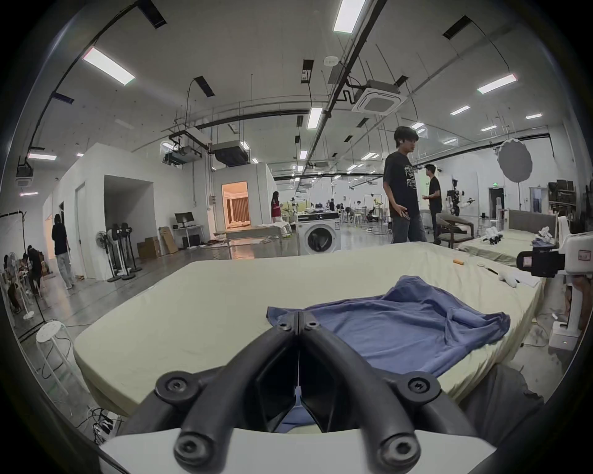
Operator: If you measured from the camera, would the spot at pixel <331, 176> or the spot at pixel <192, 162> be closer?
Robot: the spot at pixel <192, 162>
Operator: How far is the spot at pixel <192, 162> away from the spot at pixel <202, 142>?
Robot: ~1.93 m
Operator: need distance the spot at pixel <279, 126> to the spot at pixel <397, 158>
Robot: ~7.94 m
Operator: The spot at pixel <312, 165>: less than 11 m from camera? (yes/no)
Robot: yes
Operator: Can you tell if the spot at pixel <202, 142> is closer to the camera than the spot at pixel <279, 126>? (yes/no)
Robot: yes
